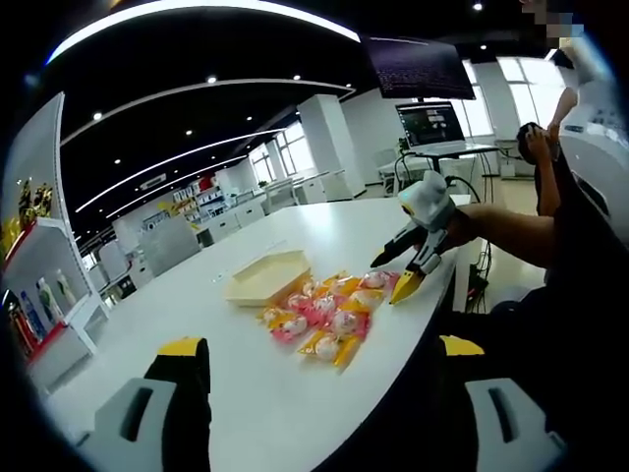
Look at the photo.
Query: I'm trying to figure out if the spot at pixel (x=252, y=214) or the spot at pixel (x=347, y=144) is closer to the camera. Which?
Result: spot at pixel (x=252, y=214)
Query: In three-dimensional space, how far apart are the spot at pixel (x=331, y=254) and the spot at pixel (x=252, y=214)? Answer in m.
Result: 2.29
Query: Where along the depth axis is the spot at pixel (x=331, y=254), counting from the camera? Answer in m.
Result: 0.53
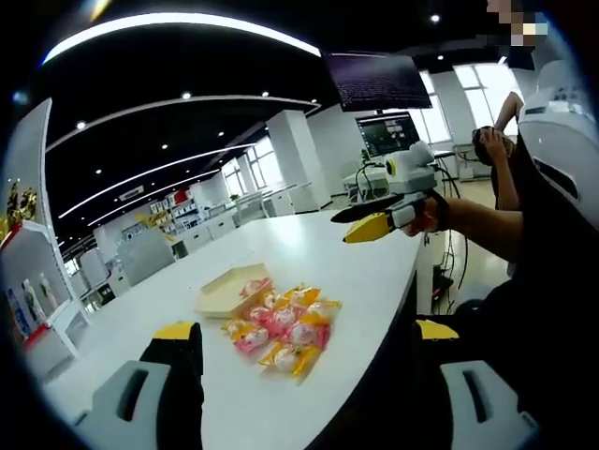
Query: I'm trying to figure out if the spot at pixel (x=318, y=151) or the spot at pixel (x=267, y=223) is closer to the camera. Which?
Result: spot at pixel (x=267, y=223)
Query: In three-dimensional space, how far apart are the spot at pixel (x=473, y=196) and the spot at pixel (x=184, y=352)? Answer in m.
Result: 3.73
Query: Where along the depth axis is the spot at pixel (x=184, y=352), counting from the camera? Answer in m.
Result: 0.06
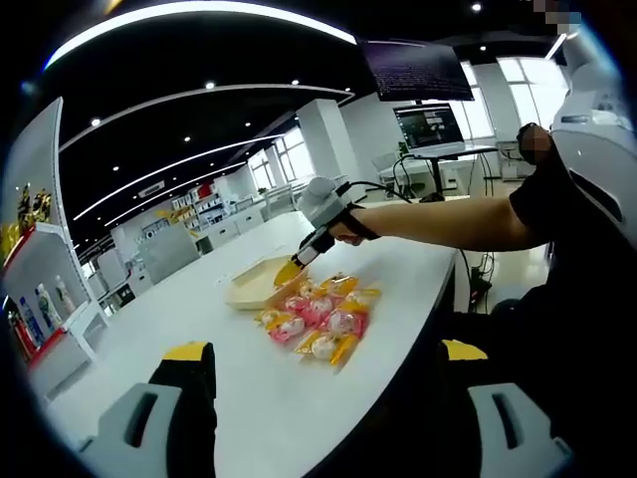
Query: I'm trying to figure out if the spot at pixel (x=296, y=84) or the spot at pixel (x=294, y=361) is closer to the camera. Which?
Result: spot at pixel (x=294, y=361)
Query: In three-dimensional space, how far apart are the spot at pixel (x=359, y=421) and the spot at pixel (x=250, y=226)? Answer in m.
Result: 2.62
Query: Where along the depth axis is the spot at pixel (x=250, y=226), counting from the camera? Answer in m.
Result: 2.55
